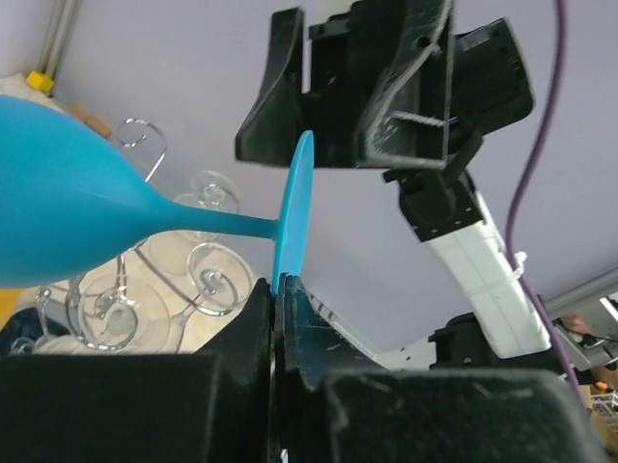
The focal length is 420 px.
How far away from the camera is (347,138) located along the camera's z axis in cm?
26.1

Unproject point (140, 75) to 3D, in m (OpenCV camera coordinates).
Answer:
(-0.333, -0.308, 0.799)

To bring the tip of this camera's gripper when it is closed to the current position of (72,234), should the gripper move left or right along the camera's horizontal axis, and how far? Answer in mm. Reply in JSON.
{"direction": "left", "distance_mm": 69}

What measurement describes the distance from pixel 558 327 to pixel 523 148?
0.419m

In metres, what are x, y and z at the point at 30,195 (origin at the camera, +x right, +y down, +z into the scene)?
(-0.088, -0.011, 0.125)

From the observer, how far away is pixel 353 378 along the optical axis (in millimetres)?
34

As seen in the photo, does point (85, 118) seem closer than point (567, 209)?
No

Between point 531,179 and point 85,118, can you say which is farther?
point 85,118

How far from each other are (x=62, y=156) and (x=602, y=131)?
2.361 feet

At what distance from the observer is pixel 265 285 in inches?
5.28

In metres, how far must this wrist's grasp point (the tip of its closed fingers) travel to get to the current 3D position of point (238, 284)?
0.710

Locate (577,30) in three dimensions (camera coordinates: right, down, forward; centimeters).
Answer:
(36.0, -27.1, 58.0)

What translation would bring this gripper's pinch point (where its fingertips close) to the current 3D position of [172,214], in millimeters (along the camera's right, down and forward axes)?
(-41, -26, 3)

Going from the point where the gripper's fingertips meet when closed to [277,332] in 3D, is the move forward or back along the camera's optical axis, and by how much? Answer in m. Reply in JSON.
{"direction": "back", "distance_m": 0.053}

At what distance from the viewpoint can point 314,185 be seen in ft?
2.674

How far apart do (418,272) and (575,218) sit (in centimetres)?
28.0

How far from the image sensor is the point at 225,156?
33.03 inches

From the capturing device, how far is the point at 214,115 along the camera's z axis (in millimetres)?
799

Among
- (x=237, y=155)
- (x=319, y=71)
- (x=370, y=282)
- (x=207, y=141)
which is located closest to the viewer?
(x=237, y=155)

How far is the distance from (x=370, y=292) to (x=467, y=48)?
665 mm

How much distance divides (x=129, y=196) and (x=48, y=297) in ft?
1.728

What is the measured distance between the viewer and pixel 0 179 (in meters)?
0.122

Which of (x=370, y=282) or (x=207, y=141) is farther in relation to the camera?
(x=370, y=282)

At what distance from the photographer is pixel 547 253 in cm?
74.5

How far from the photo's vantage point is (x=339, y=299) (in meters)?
0.945

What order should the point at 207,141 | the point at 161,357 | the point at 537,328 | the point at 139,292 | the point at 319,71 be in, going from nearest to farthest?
the point at 161,357
the point at 319,71
the point at 537,328
the point at 139,292
the point at 207,141
